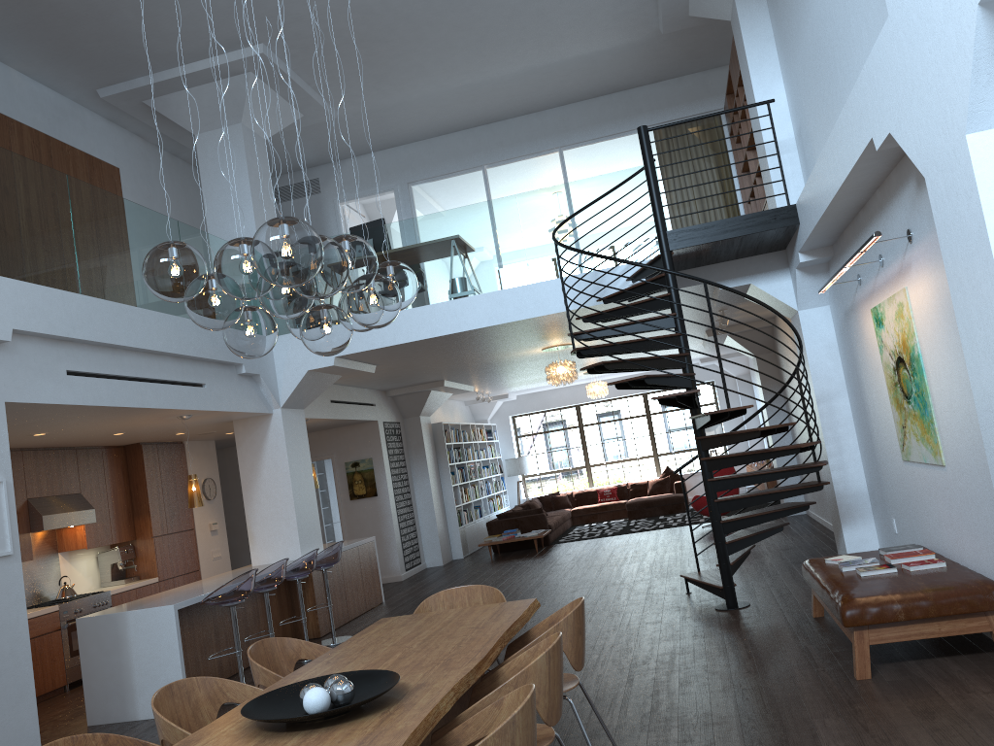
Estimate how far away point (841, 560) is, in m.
6.180
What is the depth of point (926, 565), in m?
5.506
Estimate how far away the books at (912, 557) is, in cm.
584.8
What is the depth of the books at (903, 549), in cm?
615.5
